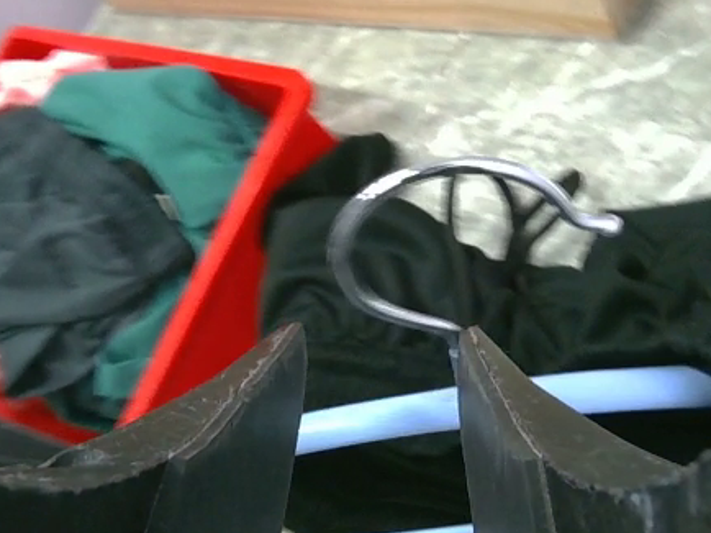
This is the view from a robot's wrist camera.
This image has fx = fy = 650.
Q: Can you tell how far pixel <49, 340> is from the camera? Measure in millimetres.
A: about 468 millimeters
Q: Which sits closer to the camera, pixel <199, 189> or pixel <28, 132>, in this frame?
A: pixel <199, 189>
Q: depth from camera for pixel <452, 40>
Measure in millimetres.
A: about 446 millimeters
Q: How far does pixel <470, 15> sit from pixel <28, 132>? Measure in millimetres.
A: about 349 millimeters
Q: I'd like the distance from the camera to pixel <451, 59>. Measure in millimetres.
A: about 441 millimeters
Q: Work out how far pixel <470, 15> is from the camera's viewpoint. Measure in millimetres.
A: about 421 millimeters
